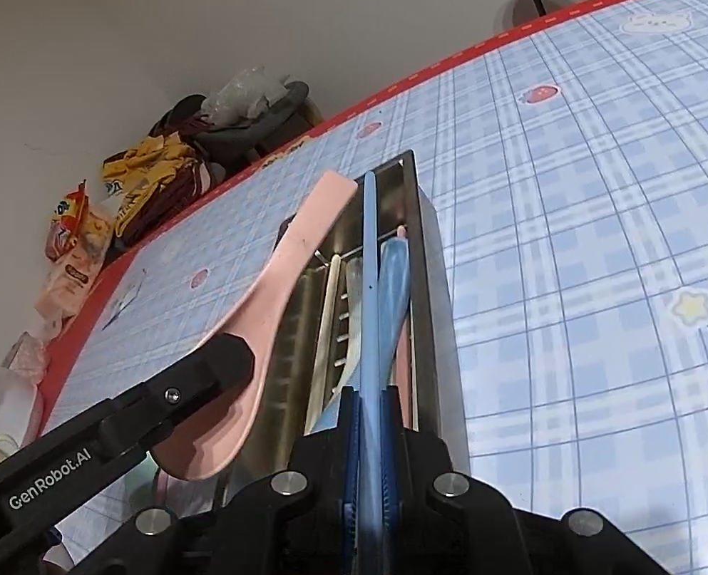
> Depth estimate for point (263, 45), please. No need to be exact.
44 inches.
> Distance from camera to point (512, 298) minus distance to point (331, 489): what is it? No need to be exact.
4 inches.
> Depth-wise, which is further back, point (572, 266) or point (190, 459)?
Point (572, 266).
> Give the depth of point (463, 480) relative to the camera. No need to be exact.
3 inches.
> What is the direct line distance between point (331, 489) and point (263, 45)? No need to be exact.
52 inches.
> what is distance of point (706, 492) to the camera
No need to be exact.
3 inches.
